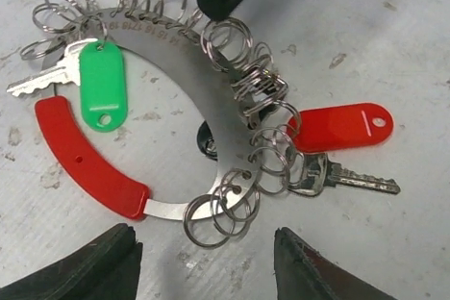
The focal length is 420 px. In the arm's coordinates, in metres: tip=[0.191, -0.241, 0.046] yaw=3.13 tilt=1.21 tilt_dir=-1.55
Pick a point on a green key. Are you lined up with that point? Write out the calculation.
Green key: at (102, 87)
Spot straight below the gripper: (213, 250)
Offset right in the picture ≈ -0.056 m
Offset up in the picture ≈ 0.080 m
Picture right, in the arm's axes = (cos(yaw), sin(yaw)) = (cos(3.13), sin(3.13)) = (-1.000, 0.012)
Picture up, in the arm's axes = (-sin(yaw), cos(yaw)) = (-0.012, -1.000)
Move = offset right × picture right + offset up × picture up = -0.056 × (-1.000, 0.012) + 0.080 × (-0.012, -1.000) = (0.055, -0.081) m
Target = tip + move = (0.191, -0.241) + (0.055, -0.081) = (0.246, -0.322) m
Distance to move = √(0.055² + (-0.081)²) = 0.098 m
Lined up (within 0.02 m)? 0.098 ≥ 0.02, so no
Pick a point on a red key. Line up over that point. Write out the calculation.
Red key: at (346, 127)
Spot straight below the gripper: (213, 250)
Offset right in the picture ≈ 0.061 m
Offset up in the picture ≈ 0.056 m
Picture right, in the arm's axes = (cos(yaw), sin(yaw)) = (cos(3.13), sin(3.13)) = (-1.000, 0.012)
Picture up, in the arm's axes = (-sin(yaw), cos(yaw)) = (-0.012, -1.000)
Move = offset right × picture right + offset up × picture up = 0.061 × (-1.000, 0.012) + 0.056 × (-0.012, -1.000) = (-0.062, -0.055) m
Target = tip + move = (0.191, -0.241) + (-0.062, -0.055) = (0.129, -0.296) m
Distance to move = √((-0.062)² + (-0.055)²) = 0.083 m
Lined up already (within 0.02 m)? 0.083 ≥ 0.02, so no
